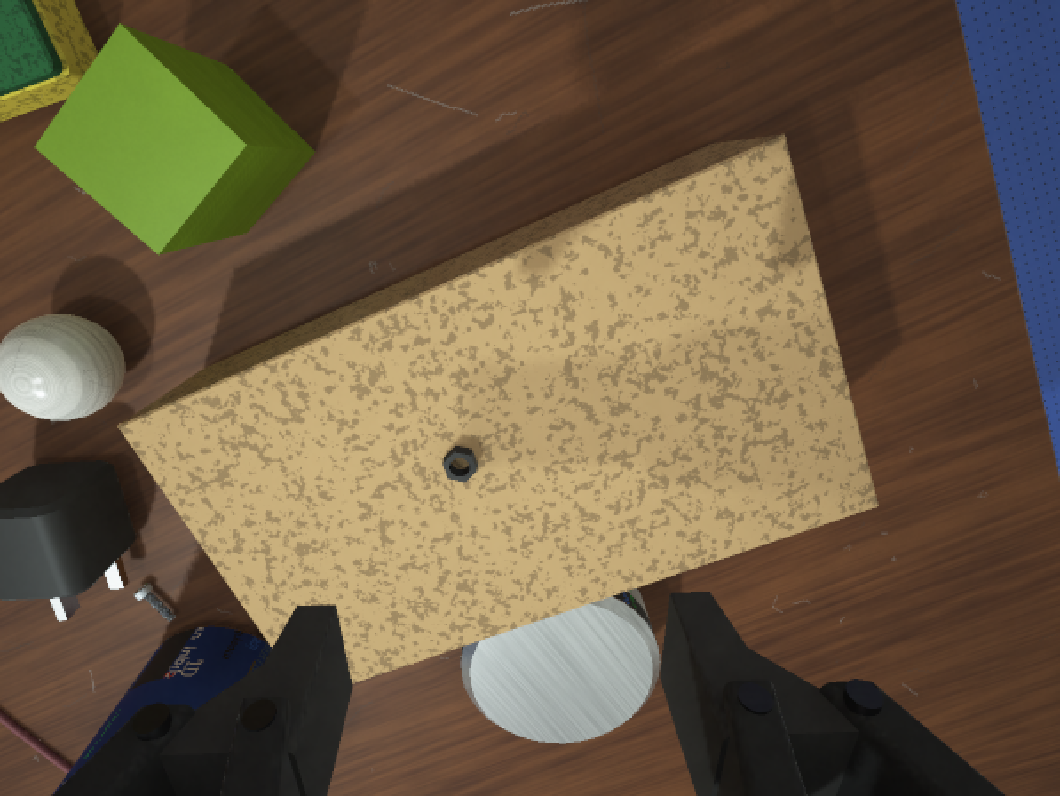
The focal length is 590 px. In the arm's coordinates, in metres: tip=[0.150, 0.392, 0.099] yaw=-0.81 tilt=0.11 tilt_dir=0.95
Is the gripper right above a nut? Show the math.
Nut: pixel (457, 471)
Spot straight below the gripper: (502, 442)
Gap right in the image: about -0.015 m
Gap up in the image: about -0.009 m
Image right, in the arm's axes = (cos(yaw), sin(yaw)) = (cos(-0.81), sin(-0.81)) = (0.689, -0.724)
Image up, in the arm's axes = (-sin(yaw), cos(yaw)) = (0.724, 0.689)
Move = gap right * image right + gap up * image up = -0.015 * (0.689, -0.724) + (-0.009) * (0.724, 0.689) = (-0.017, 0.005) m
Target = tip + move = (0.150, 0.392) + (-0.017, 0.005) = (0.133, 0.397) m
Length of the move = sqrt((-0.017)^2 + 0.005^2) = 0.018 m
Lined up (within 0.02 m)? 0.018 < 0.02, so yes
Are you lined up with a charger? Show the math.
Charger: pixel (50, 533)
Spot straight below the gripper: (502, 442)
Gap right in the image: about -0.171 m
Gap up in the image: about -0.040 m
Image right, in the arm's axes = (cos(yaw), sin(yaw)) = (cos(-0.81), sin(-0.81)) = (0.689, -0.724)
Image up, in the arm's axes = (-sin(yaw), cos(yaw)) = (0.724, 0.689)
Move = gap right * image right + gap up * image up = -0.171 * (0.689, -0.724) + (-0.040) * (0.724, 0.689) = (-0.147, 0.096) m
Target = tip + move = (0.150, 0.392) + (-0.147, 0.096) = (0.003, 0.488) m
Length of the move = sqrt((-0.147)^2 + 0.096^2) = 0.176 m
Lined up (within 0.02 m)? 0.176 >= 0.02, so no
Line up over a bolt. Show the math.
Bolt: pixel (153, 601)
Spot straight below the gripper: (502, 442)
Gap right in the image: about -0.167 m
Gap up in the image: about -0.102 m
Image right, in the arm's axes = (cos(yaw), sin(yaw)) = (cos(-0.81), sin(-0.81)) = (0.689, -0.724)
Image up, in the arm's axes = (-sin(yaw), cos(yaw)) = (0.724, 0.689)
Move = gap right * image right + gap up * image up = -0.167 * (0.689, -0.724) + (-0.102) * (0.724, 0.689) = (-0.189, 0.051) m
Target = tip + move = (0.150, 0.392) + (-0.189, 0.051) = (-0.039, 0.443) m
Length of the move = sqrt((-0.189)^2 + 0.051^2) = 0.196 m
Lined up before moving (within 0.02 m)? 0.196 >= 0.02, so no
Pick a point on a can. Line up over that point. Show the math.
Can: pixel (567, 670)
Spot straight below the gripper: (502, 442)
Gap right in the image: about 0.023 m
Gap up in the image: about -0.118 m
Image right, in the arm's axes = (cos(yaw), sin(yaw)) = (cos(-0.81), sin(-0.81)) = (0.689, -0.724)
Image up, in the arm's axes = (-sin(yaw), cos(yaw)) = (0.724, 0.689)
Move = gap right * image right + gap up * image up = 0.023 * (0.689, -0.724) + (-0.118) * (0.724, 0.689) = (-0.070, -0.098) m
Target = tip + move = (0.150, 0.392) + (-0.070, -0.098) = (0.080, 0.294) m
Length of the move = sqrt((-0.070)^2 + (-0.098)^2) = 0.120 m
Lined up before moving (within 0.02 m)? 0.120 >= 0.02, so no
